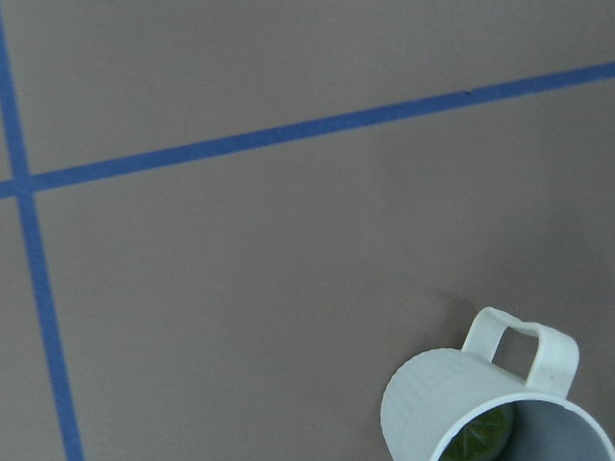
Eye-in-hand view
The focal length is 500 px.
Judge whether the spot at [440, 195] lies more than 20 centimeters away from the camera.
Yes

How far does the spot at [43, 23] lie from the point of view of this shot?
Roughly 28.1 centimeters from the viewpoint.

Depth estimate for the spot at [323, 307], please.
That's 28.5 centimeters.

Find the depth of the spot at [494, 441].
The camera is 27.1 centimeters from the spot at [494, 441].

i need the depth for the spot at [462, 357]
About 26.4 centimeters from the camera.

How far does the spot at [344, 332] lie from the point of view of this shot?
28.5 centimeters.

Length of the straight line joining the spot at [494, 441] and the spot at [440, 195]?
Around 13.9 centimeters.

